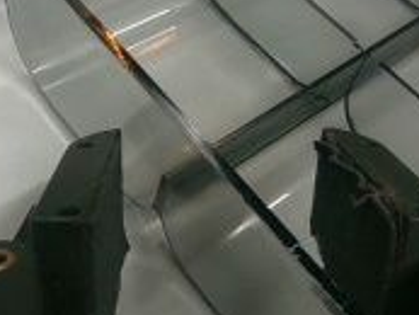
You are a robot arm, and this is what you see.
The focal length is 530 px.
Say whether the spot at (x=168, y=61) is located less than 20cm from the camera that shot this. yes
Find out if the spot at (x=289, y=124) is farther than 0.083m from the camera yes
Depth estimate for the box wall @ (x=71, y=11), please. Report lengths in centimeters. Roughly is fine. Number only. 9
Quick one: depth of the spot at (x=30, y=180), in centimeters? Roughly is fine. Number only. 12
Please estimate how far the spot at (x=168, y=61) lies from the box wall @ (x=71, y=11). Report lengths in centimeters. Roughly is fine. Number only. 6
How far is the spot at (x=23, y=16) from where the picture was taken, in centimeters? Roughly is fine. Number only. 11
